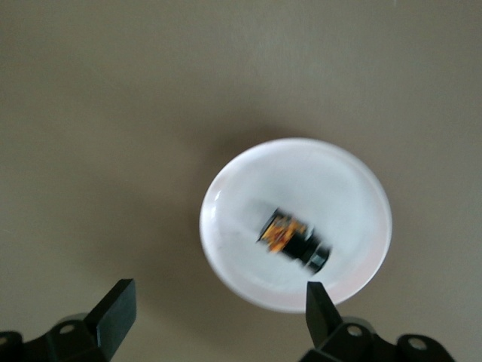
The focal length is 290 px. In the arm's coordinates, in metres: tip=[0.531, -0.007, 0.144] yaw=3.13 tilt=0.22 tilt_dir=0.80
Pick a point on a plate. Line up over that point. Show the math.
Plate: at (339, 188)
Spot straight below the gripper: (251, 203)
Gap right in the image ≈ 0.085 m
Gap up in the image ≈ 0.019 m
Image right, in the arm's axes = (cos(yaw), sin(yaw)) = (cos(3.13), sin(3.13)) = (-1.000, 0.012)
Image up, in the arm's axes = (-sin(yaw), cos(yaw)) = (-0.012, -1.000)
Move = gap right × image right + gap up × image up = 0.085 × (-1.000, 0.012) + 0.019 × (-0.012, -1.000) = (-0.085, -0.018) m
Goal = tip + move = (0.531, -0.007) + (-0.085, -0.018) = (0.446, -0.025) m
Distance to move = √((-0.085)² + (-0.018)²) = 0.087 m
Already lined up (within 0.02 m)? 0.087 ≥ 0.02, so no
